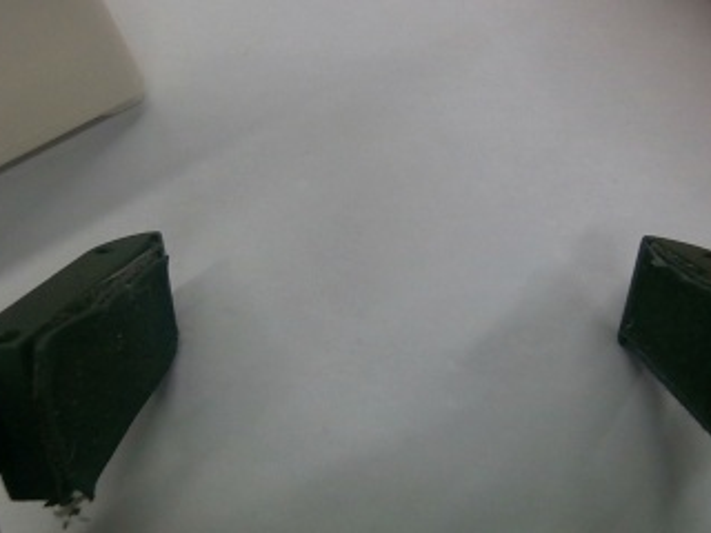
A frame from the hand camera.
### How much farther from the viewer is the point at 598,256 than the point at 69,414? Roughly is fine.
About 44 millimetres

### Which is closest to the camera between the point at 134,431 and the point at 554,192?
The point at 134,431

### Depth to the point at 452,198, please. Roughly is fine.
About 111 millimetres

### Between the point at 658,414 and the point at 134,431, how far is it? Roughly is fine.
About 99 millimetres

